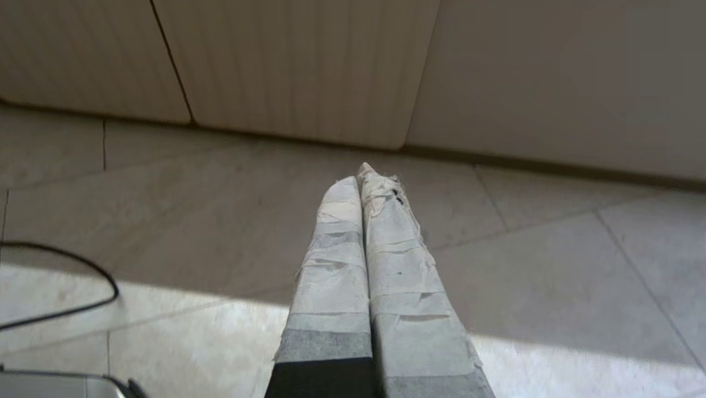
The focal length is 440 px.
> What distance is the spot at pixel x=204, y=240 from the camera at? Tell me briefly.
Roughly 79.2 centimetres.
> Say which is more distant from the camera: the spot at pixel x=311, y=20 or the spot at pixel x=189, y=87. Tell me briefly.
The spot at pixel x=189, y=87 is the farther one.
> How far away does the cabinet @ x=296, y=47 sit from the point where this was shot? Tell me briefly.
The cabinet @ x=296, y=47 sits about 69.1 centimetres away.
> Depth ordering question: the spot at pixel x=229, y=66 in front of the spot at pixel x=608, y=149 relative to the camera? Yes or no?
yes
